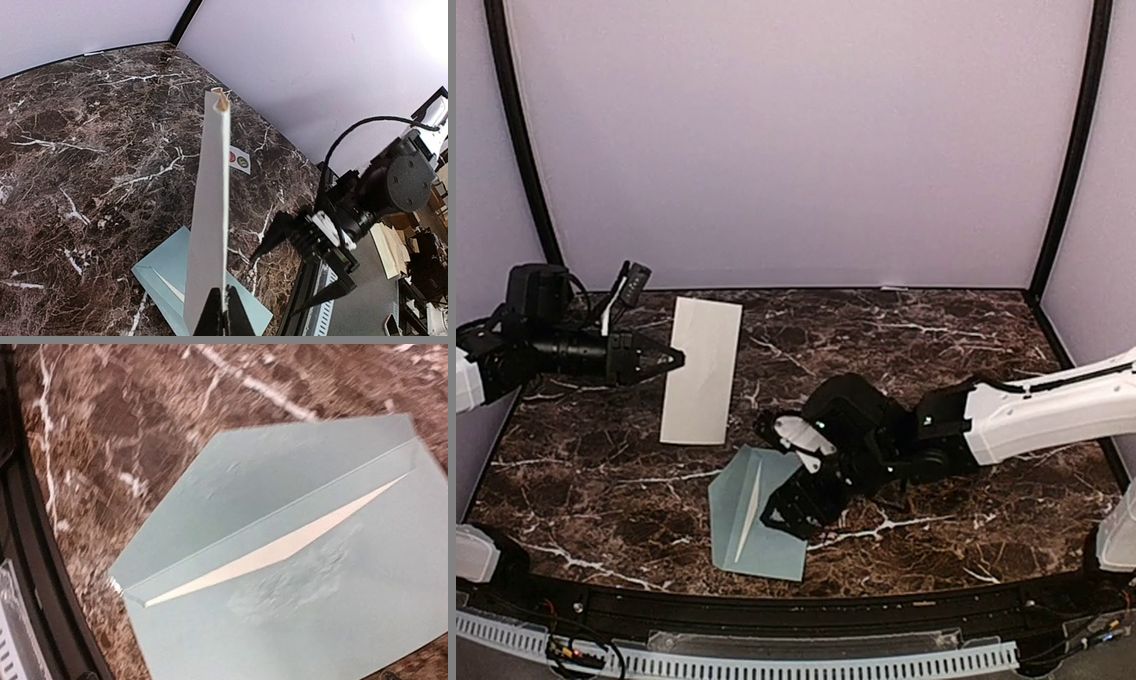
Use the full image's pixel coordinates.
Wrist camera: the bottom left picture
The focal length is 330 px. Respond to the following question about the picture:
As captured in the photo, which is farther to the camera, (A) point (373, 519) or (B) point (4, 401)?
(B) point (4, 401)

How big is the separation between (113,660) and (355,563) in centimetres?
17.0

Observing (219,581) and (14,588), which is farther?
(14,588)

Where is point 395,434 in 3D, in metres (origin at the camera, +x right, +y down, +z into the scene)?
(0.106, -0.049, 0.186)

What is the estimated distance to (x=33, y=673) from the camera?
8.74 inches

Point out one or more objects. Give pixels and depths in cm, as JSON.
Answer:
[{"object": "envelope", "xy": [323, 622], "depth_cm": 17.3}]

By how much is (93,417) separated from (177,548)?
14.9 centimetres

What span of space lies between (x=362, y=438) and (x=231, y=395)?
0.097 metres

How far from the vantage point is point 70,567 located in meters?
0.237

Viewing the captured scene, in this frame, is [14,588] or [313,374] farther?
[14,588]

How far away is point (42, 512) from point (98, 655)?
0.432ft

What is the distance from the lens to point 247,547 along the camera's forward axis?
19.7cm

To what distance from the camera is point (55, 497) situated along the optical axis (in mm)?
259

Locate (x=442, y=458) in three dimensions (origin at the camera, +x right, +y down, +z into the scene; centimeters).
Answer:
(13.4, -3.4, 17.4)

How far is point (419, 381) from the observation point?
0.625 ft

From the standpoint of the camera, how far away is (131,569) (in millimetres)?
214

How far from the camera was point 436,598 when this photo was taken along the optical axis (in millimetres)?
156

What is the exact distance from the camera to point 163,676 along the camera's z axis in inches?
7.55
